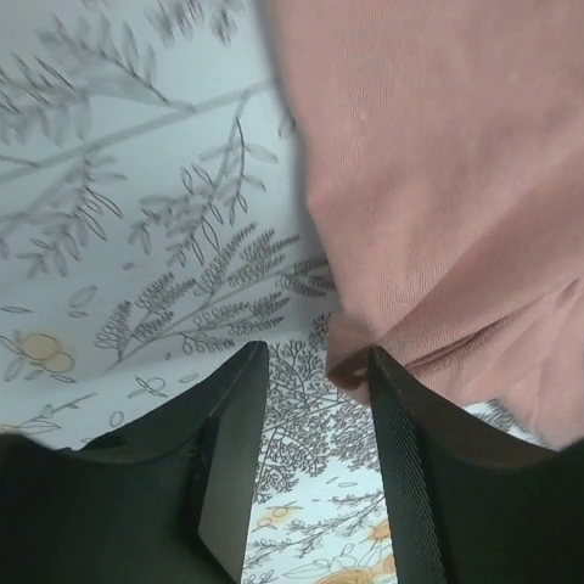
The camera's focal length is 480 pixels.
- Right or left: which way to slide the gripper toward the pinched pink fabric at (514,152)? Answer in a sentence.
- To grasp the pinched pink fabric at (514,152), the jaws have to slide right.
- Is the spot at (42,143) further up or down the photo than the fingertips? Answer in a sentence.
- The spot at (42,143) is further up in the photo.
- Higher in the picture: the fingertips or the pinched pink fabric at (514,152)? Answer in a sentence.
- The pinched pink fabric at (514,152) is higher in the picture.
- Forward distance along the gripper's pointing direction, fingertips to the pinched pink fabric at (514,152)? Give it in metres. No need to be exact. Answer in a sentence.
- In the pointing direction, the distance still to close between the jaws and the pinched pink fabric at (514,152) is 0.04 metres.
